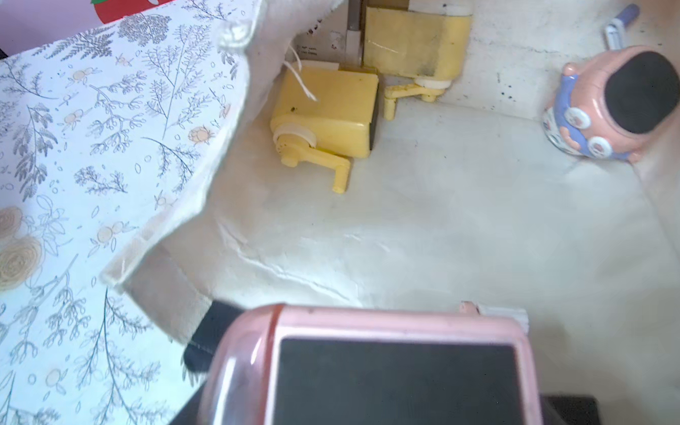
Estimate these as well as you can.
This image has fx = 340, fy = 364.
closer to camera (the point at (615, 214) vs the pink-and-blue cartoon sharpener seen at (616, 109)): pink-and-blue cartoon sharpener seen at (616, 109)
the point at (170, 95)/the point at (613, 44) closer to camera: point at (613, 44)
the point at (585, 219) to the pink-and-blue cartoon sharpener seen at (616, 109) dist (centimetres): 8
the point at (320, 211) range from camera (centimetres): 26
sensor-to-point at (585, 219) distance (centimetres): 26
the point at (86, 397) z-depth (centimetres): 24
